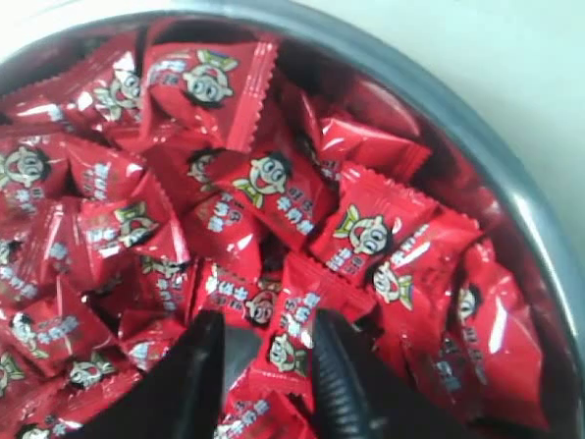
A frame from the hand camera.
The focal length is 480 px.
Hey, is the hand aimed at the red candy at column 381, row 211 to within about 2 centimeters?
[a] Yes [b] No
[b]
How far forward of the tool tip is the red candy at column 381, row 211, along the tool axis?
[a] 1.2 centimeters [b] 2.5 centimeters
[b]
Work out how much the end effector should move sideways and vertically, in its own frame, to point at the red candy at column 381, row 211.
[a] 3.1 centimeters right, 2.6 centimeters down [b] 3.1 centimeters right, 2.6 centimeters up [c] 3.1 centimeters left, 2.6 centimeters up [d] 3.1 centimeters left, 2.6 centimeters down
[b]
